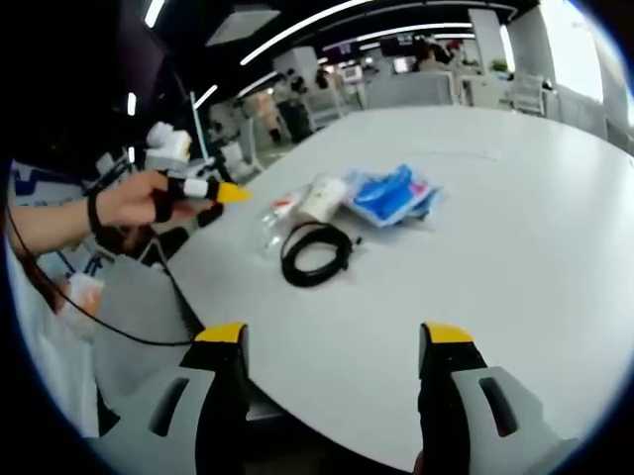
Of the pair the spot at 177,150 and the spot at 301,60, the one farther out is the spot at 301,60.
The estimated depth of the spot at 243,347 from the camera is 0.083 metres.
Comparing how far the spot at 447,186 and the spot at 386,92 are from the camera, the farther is the spot at 386,92.
